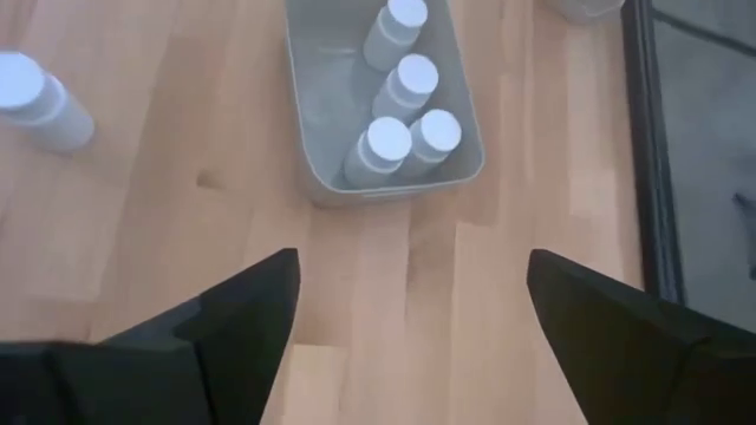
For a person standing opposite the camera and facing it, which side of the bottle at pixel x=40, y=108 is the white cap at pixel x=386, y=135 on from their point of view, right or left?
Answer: left
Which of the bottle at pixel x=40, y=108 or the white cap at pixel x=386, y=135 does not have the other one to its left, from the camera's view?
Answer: the bottle
